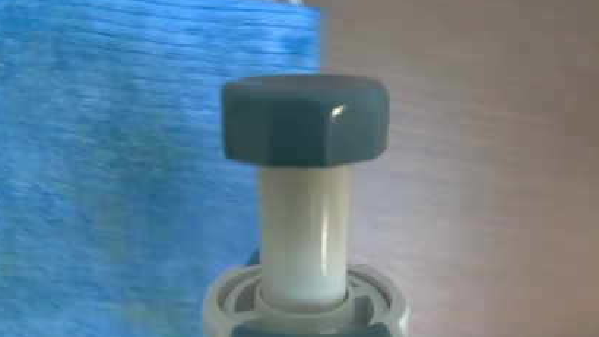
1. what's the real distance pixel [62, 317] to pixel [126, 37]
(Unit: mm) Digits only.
170
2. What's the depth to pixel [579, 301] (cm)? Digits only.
31.8
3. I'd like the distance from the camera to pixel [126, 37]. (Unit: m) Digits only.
0.274
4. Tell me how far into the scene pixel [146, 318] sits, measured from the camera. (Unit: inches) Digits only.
11.0
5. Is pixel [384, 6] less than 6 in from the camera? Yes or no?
no
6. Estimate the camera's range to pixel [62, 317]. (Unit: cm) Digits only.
27.4
